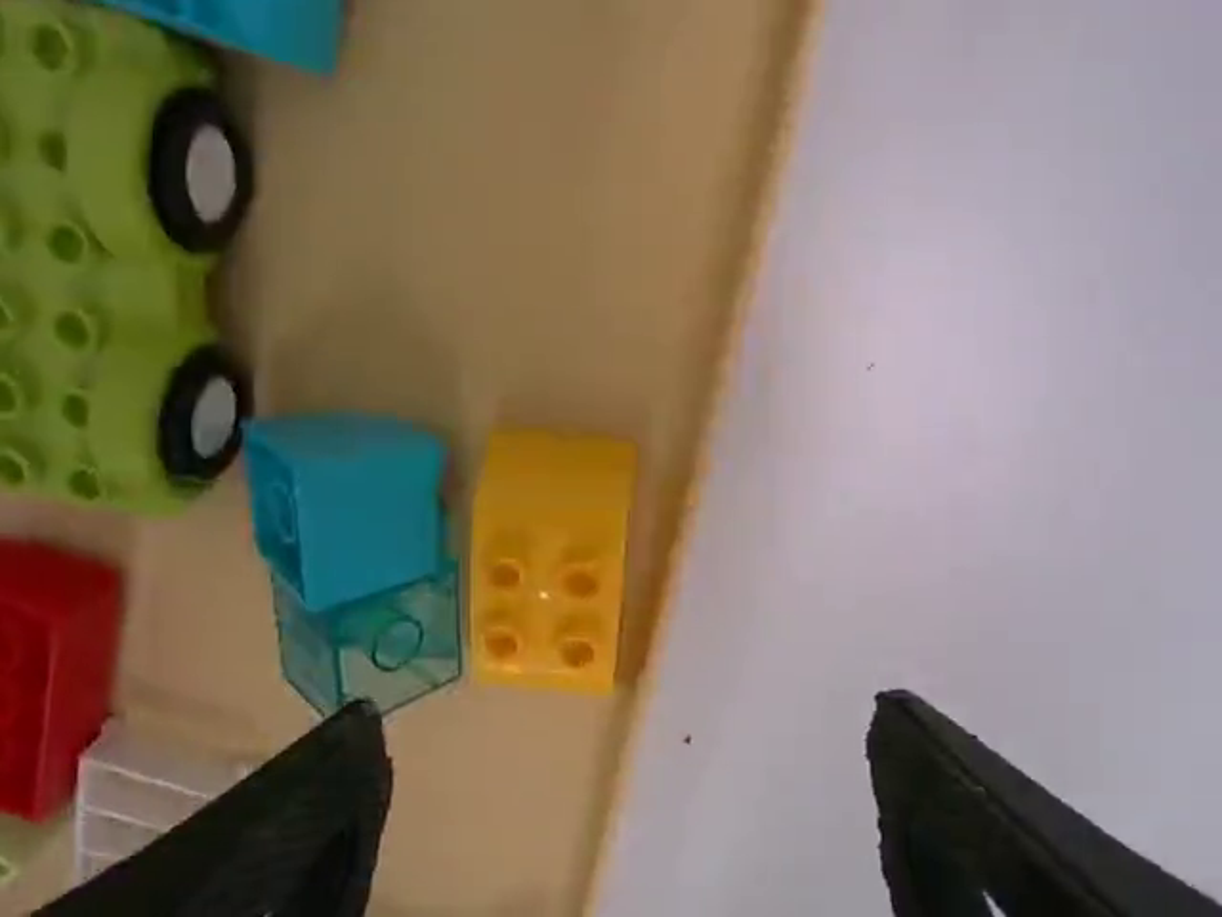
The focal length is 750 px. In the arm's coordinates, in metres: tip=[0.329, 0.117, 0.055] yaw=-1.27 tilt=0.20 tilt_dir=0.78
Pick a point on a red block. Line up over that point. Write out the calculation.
Red block: pixel (48, 669)
Where the gripper would land: (661, 518)
Gap right in the image: about -0.144 m
Gap up in the image: about -0.034 m
Image right, in the arm's axes = (cos(yaw), sin(yaw)) = (cos(-1.27), sin(-1.27)) = (0.296, -0.955)
Image up, in the arm's axes = (-sin(yaw), cos(yaw)) = (0.955, 0.296)
Move = gap right * image right + gap up * image up = -0.144 * (0.296, -0.955) + (-0.034) * (0.955, 0.296) = (-0.075, 0.127) m
Target = tip + move = (0.329, 0.117) + (-0.075, 0.127) = (0.254, 0.244) m
Length of the move = sqrt((-0.075)^2 + 0.127^2) = 0.147 m
Lined up to begin with (within 0.02 m)? 0.147 >= 0.02, so no
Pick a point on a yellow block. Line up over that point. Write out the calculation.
Yellow block: pixel (554, 554)
Where the gripper would land: (661, 518)
Gap right in the image: about -0.021 m
Gap up in the image: about -0.002 m
Image right, in the arm's axes = (cos(yaw), sin(yaw)) = (cos(-1.27), sin(-1.27)) = (0.296, -0.955)
Image up, in the arm's axes = (-sin(yaw), cos(yaw)) = (0.955, 0.296)
Move = gap right * image right + gap up * image up = -0.021 * (0.296, -0.955) + (-0.002) * (0.955, 0.296) = (-0.008, 0.019) m
Target = tip + move = (0.329, 0.117) + (-0.008, 0.019) = (0.321, 0.136) m
Length of the move = sqrt((-0.008)^2 + 0.019^2) = 0.021 m
Lined up to begin with (within 0.02 m)? 0.021 >= 0.02, so no
